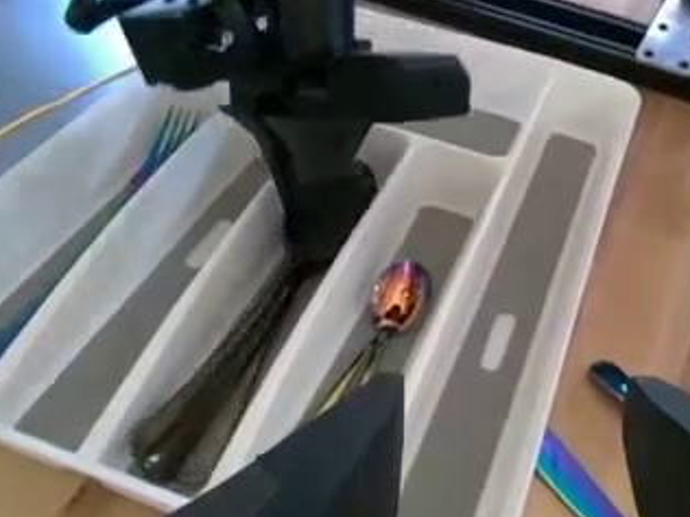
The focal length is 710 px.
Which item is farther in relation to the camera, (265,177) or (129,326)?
(265,177)

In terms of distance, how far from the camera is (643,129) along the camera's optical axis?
52.8 centimetres

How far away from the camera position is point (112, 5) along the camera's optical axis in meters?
0.325

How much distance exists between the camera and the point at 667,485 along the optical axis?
8.4 centimetres

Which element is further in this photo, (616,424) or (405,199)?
(405,199)

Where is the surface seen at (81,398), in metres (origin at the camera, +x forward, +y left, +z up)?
(0.354, 0.124, -0.067)

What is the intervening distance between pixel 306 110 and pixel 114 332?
15.4 cm

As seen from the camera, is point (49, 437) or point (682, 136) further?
point (682, 136)

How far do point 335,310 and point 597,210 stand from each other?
0.164m

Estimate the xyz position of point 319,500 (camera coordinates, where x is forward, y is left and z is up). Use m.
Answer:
(0.068, 0.002, -0.023)

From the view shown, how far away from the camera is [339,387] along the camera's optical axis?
1.172 feet

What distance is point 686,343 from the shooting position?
38.1cm

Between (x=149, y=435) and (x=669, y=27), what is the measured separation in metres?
0.525

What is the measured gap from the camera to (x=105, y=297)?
39.1 centimetres

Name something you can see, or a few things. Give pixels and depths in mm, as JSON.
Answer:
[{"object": "rainbow spoon", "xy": [398, 293], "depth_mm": 378}]

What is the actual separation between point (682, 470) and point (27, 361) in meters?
0.333

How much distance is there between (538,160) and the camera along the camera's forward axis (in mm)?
488

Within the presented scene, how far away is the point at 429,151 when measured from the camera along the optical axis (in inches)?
17.19
